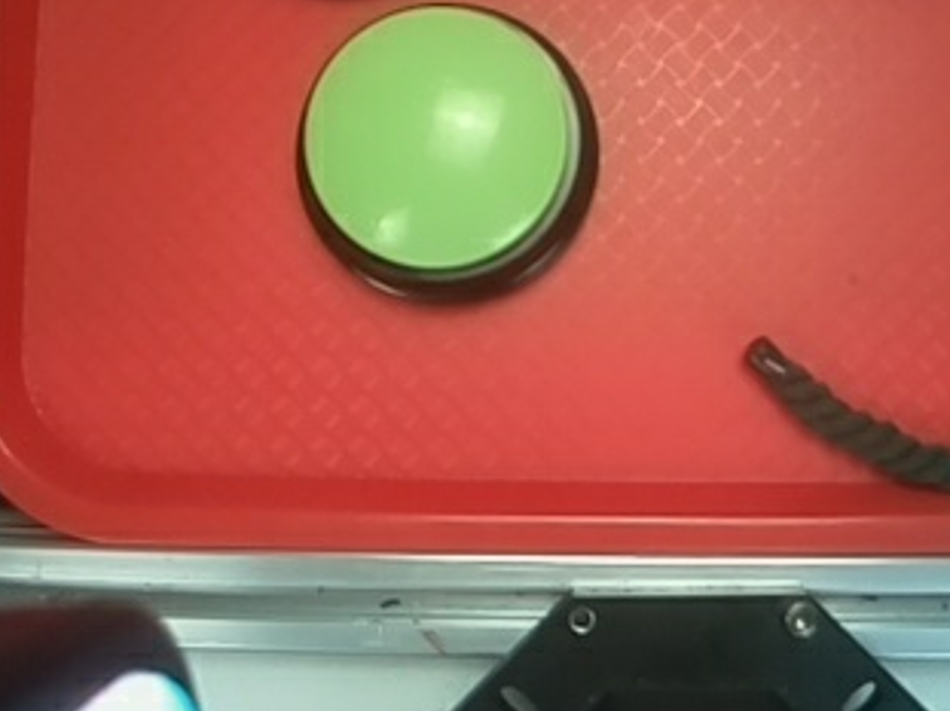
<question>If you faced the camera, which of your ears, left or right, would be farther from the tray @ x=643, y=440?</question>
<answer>right</answer>
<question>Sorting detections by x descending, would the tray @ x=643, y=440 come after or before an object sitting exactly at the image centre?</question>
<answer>before</answer>
